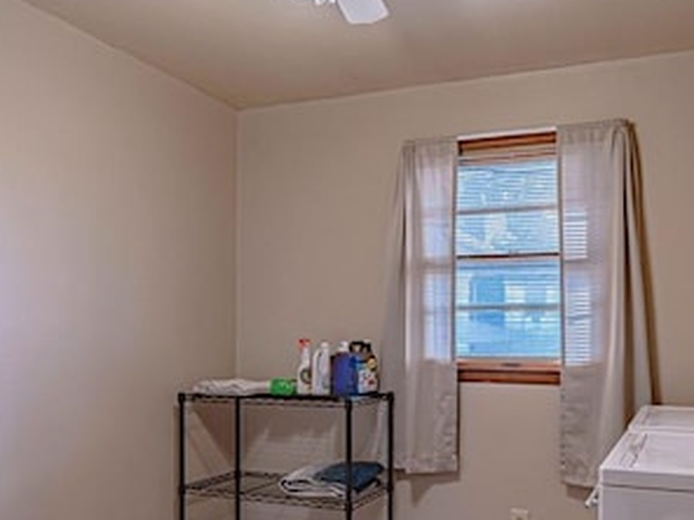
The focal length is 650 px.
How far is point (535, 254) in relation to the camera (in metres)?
2.79

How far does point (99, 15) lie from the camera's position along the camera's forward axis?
2620mm

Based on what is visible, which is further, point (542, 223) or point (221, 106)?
point (221, 106)

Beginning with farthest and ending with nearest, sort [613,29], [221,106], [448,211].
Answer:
[221,106]
[448,211]
[613,29]

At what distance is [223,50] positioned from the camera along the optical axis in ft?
9.31

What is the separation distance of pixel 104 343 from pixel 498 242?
1.69 m

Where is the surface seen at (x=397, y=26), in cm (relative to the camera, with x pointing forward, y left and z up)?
(254, -21, 84)

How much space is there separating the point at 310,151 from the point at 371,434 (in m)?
1.41

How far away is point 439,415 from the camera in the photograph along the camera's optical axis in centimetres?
280

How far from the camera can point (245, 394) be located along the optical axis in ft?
9.42

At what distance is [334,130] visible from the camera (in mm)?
3291

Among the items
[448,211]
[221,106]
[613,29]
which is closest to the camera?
[613,29]

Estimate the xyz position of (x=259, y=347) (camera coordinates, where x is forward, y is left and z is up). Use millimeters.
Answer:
(3348, 427, -462)

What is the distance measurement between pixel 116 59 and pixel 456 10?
54.7 inches

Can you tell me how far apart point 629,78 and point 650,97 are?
4.7 inches

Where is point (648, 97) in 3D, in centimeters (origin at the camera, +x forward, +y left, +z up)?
(264, -124, 66)

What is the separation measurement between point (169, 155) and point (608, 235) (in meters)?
1.94

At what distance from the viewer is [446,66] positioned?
9.39ft

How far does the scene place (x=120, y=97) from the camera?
2.90m

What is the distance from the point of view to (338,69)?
295cm

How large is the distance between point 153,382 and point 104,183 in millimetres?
840

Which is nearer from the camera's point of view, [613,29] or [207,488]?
[613,29]
